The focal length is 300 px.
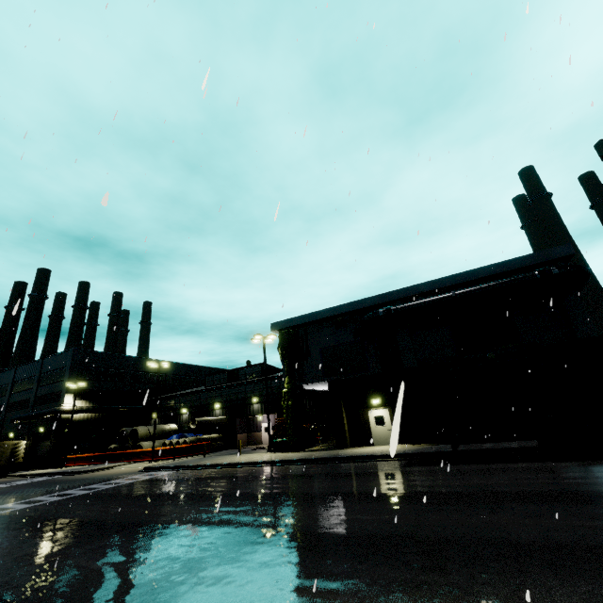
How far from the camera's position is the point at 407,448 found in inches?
712

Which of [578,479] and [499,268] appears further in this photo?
[499,268]

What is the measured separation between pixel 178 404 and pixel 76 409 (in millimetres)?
12419

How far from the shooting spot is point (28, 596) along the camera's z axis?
5555mm

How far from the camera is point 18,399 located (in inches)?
1801

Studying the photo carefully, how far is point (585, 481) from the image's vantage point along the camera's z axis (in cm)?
873

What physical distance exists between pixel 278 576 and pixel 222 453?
30.0 meters

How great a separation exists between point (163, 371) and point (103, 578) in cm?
5335

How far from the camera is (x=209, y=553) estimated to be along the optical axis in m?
6.61

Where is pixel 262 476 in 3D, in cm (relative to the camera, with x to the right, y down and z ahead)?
(-205, 918, 1583)

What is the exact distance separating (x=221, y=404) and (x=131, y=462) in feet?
37.3

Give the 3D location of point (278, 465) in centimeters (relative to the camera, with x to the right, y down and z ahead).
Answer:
(-145, 1030, 1889)

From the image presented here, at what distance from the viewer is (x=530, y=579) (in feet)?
14.4

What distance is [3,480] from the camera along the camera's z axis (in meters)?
31.0

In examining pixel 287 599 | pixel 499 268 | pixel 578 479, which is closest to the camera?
pixel 287 599

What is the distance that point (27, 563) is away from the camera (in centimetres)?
718

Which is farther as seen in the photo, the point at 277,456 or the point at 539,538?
the point at 277,456

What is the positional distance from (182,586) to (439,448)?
1561 centimetres

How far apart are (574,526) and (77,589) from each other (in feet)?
31.6

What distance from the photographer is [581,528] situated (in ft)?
19.2

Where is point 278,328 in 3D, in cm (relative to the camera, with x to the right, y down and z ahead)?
(-205, 238, 2673)

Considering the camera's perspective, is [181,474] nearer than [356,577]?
No

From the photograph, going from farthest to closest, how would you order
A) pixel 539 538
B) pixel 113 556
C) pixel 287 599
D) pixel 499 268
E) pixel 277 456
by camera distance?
pixel 277 456 → pixel 499 268 → pixel 113 556 → pixel 539 538 → pixel 287 599
